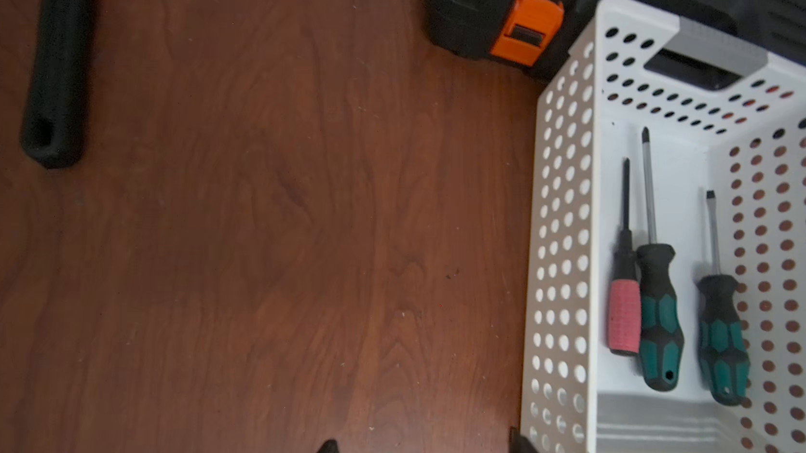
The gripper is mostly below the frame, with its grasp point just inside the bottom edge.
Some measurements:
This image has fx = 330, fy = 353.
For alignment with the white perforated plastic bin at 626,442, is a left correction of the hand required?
No
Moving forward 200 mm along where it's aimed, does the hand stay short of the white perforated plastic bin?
No
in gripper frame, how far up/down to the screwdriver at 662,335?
Down: 69 mm
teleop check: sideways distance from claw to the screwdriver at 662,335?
Right: 181 mm
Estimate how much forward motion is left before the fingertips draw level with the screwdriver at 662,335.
135 mm
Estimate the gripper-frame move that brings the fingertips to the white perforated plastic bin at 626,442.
Right: 160 mm, then down: 146 mm, then forward: 108 mm
